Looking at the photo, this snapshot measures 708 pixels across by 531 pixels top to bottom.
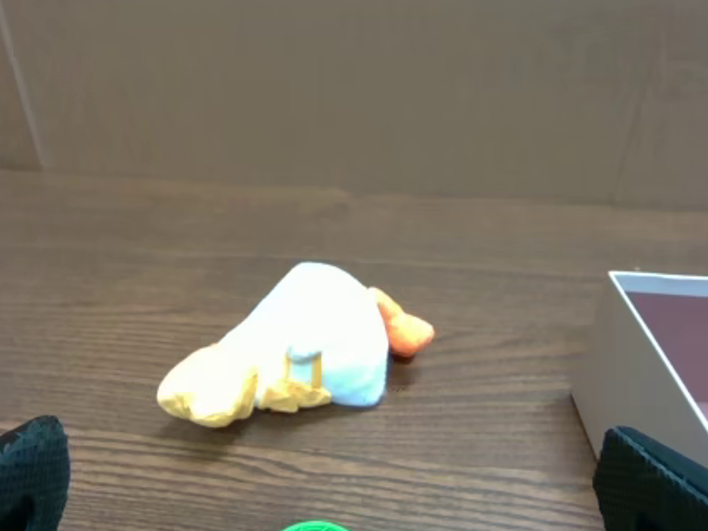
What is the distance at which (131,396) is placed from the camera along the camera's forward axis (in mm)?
334

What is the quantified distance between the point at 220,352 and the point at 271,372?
0.030m

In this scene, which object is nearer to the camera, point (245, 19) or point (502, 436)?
point (502, 436)

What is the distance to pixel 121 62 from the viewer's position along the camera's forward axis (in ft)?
1.842

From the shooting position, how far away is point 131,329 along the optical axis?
389 mm

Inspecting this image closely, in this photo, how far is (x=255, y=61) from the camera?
55.0 centimetres

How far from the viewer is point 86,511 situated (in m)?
0.266

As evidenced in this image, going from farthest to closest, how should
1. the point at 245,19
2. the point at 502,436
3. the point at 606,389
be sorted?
the point at 245,19, the point at 502,436, the point at 606,389

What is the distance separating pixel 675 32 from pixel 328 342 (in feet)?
1.501

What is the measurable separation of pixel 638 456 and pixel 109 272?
1.470 ft

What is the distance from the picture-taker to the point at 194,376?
286mm

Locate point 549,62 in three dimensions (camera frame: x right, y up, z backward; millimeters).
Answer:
(191, 198, -530)

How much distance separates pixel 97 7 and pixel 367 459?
51.1cm

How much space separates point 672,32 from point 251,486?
53.4 cm

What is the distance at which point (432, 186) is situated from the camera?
60.6cm

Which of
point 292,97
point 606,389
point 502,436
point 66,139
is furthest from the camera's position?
point 66,139

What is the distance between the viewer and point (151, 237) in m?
0.510

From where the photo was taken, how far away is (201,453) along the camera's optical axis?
29.9 centimetres

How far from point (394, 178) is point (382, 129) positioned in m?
0.057

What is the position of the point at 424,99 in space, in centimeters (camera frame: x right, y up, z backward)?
(7.2, 17.0, -55.7)

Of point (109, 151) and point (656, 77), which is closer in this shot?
point (656, 77)

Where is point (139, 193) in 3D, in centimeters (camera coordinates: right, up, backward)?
(-23.7, 8.0, -59.2)

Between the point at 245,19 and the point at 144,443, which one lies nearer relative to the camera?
the point at 144,443
